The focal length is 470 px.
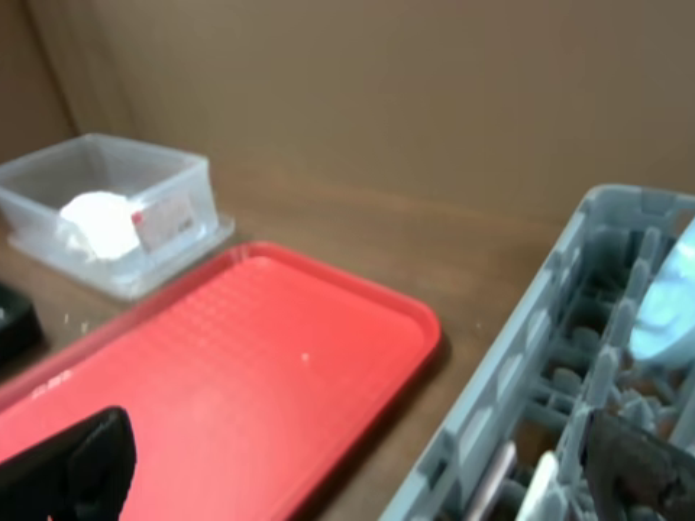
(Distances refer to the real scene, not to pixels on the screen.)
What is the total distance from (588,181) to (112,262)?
1.810ft

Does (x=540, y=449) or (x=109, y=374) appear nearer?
(x=540, y=449)

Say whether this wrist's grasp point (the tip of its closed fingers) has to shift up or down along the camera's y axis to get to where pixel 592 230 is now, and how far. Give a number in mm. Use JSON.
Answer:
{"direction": "up", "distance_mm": 63}

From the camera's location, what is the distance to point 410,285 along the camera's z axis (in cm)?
51.0

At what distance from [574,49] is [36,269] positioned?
0.70m

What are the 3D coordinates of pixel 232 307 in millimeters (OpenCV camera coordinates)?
(-125, 51, 513)

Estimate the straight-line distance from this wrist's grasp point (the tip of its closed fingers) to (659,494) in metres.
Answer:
0.05

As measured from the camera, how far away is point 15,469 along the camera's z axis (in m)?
0.07

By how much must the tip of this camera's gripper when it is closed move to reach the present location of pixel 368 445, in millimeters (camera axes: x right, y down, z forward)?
(14, 105, 260)

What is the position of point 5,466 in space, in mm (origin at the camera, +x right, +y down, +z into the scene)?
(-49, 30, 68)

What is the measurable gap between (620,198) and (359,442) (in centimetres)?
32.1

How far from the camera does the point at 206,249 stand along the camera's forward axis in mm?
617

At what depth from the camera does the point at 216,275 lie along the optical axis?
0.57 meters

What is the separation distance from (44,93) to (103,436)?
99.1cm

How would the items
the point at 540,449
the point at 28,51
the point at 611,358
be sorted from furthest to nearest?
the point at 28,51 > the point at 540,449 > the point at 611,358

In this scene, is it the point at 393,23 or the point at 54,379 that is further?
the point at 393,23

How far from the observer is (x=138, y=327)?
503 mm

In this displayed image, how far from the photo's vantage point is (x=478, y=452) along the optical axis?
0.923ft

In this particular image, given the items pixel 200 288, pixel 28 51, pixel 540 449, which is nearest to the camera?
pixel 540 449

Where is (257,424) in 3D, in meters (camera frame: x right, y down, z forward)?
(-0.073, 0.133, 0.381)

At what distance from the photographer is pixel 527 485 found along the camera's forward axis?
29.3 cm

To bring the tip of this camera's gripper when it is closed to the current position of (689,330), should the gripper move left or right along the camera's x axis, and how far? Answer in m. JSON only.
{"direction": "right", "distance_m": 0.195}

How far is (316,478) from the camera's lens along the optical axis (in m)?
0.33

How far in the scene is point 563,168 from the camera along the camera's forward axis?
0.54 meters

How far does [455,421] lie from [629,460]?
0.18 meters

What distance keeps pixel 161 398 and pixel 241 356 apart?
0.08 metres

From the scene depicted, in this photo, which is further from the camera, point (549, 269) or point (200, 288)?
point (200, 288)
